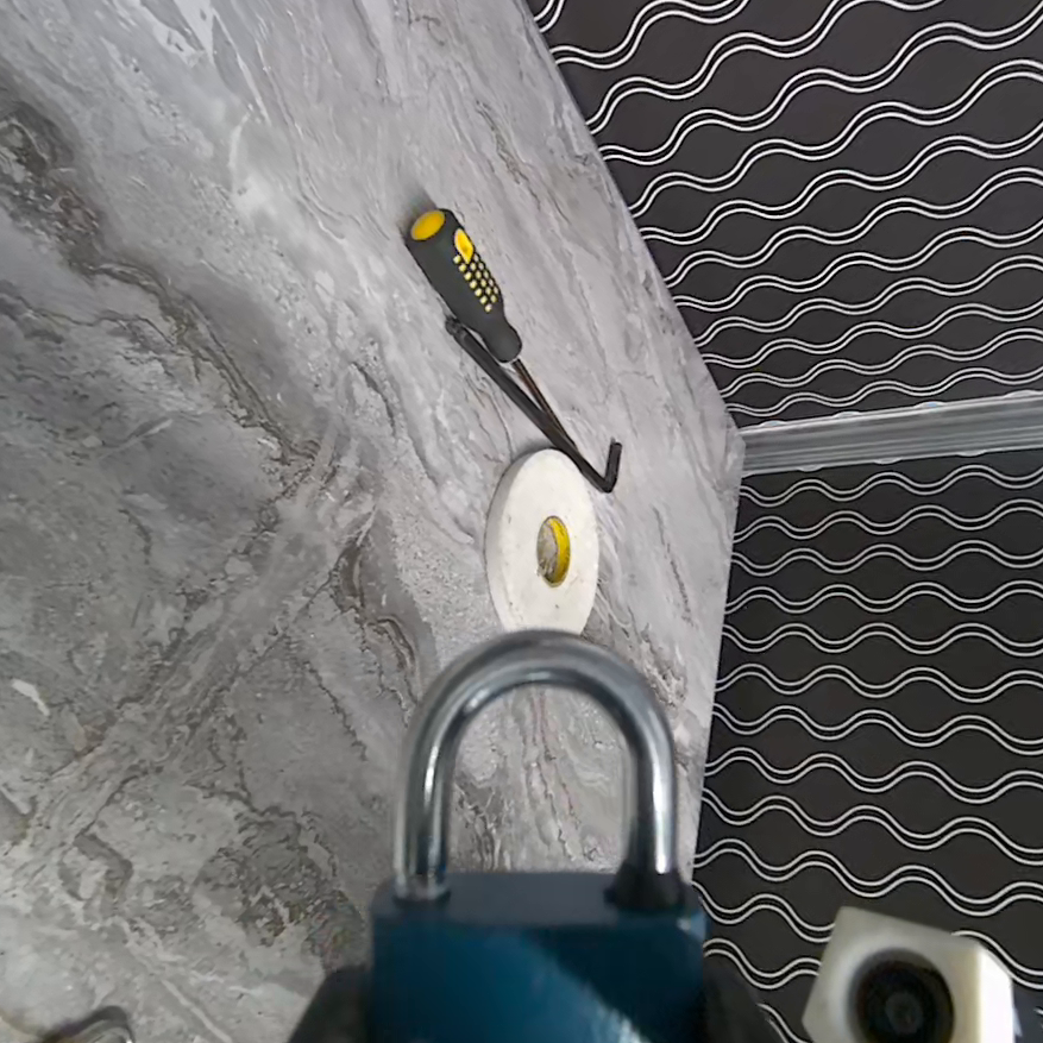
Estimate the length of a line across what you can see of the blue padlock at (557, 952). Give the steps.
True span ~ 3.4 cm
Endpoints: (373, 946), (701, 957)
Apparent span = sqrt((701 - 373)**2 + (957 - 946)**2) = 328 px
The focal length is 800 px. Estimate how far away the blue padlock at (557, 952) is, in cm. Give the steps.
Distance from the camera = focal length * true span / apparent span = 800 * 3.4 / 328 = 8.3 cm
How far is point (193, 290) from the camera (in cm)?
30.0
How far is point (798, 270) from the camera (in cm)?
70.5
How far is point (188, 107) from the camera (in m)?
0.301
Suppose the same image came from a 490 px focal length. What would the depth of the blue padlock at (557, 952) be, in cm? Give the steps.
Distance from the camera = focal length * true span / apparent span = 490 * 3.4 / 328 = 5.1 cm
